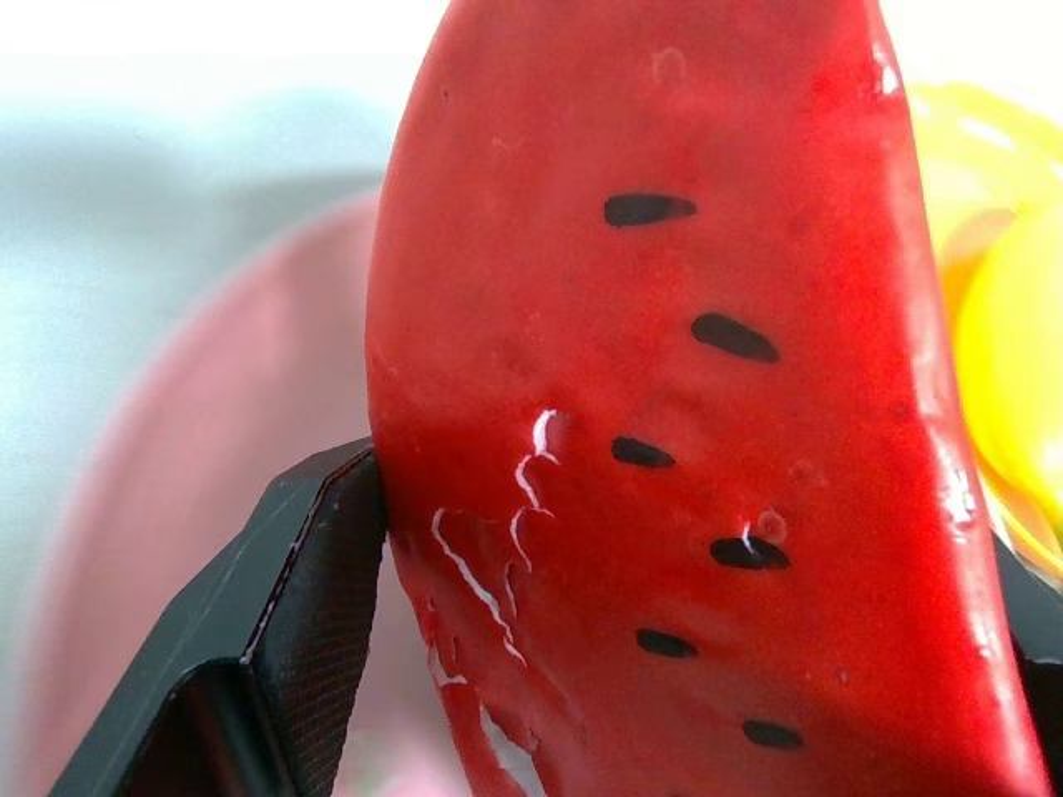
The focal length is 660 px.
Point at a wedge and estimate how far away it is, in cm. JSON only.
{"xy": [680, 417], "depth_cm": 6.1}
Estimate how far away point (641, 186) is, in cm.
6.1
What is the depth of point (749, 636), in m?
0.061
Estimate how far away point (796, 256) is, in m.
0.055
